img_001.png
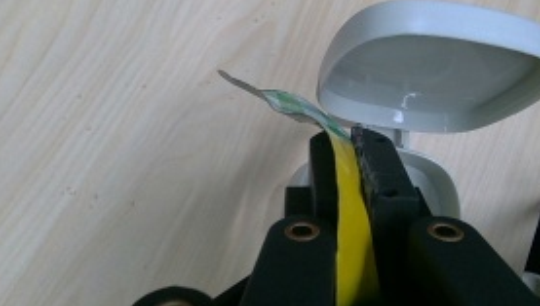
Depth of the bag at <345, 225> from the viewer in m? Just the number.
0.083
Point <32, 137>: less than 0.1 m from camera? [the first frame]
No
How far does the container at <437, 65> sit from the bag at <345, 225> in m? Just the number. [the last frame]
0.085
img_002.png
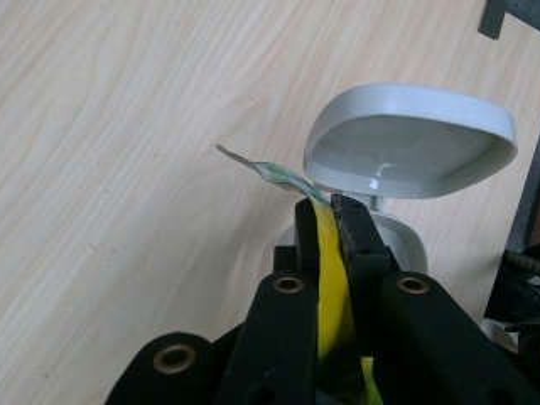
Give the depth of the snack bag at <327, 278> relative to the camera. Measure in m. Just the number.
0.082
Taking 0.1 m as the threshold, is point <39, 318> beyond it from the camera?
Yes
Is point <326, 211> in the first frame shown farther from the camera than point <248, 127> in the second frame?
No
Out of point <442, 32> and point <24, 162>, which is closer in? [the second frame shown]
point <24, 162>
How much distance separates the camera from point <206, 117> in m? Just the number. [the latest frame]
0.292
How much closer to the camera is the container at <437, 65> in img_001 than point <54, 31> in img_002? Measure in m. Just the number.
0.154
